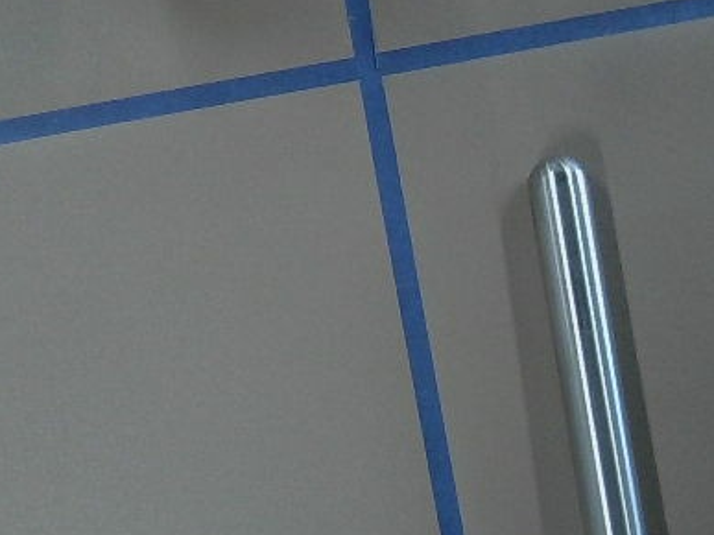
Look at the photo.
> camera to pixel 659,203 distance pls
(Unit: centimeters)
36.0 centimeters
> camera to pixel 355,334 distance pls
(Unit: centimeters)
36.1 centimeters
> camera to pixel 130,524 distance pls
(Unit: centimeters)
36.2 centimeters
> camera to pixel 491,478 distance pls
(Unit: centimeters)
36.2 centimeters
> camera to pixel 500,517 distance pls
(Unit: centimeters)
36.2 centimeters
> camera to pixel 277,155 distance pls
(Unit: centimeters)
36.1 centimeters
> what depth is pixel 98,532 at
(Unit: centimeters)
36.3 centimeters
